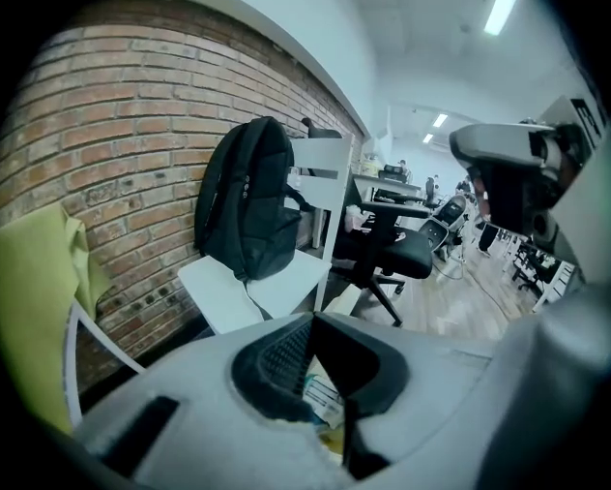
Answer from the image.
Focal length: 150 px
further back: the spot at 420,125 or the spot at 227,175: The spot at 420,125.
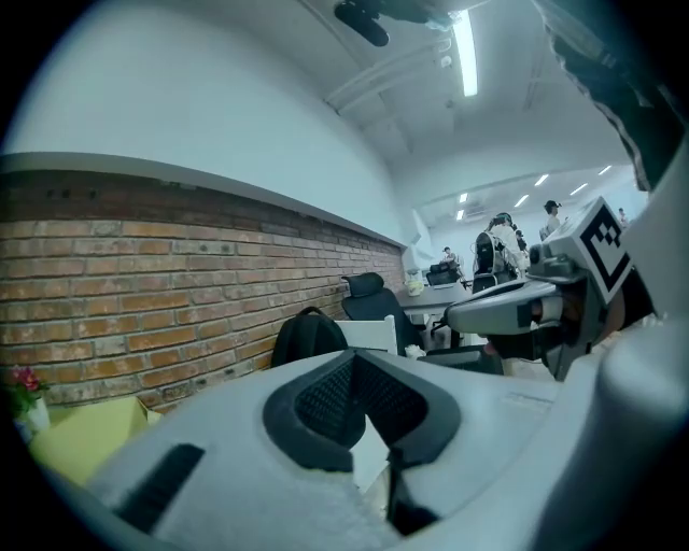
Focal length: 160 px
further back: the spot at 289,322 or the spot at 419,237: The spot at 419,237.
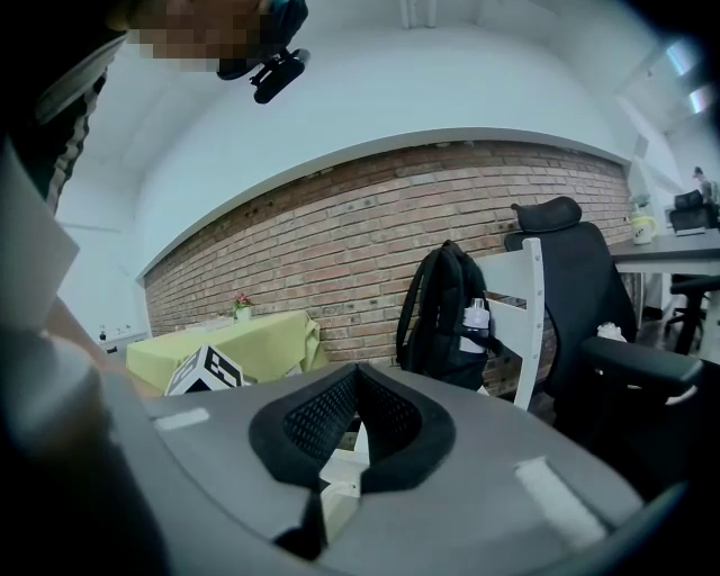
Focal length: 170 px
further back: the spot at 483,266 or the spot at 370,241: The spot at 370,241.
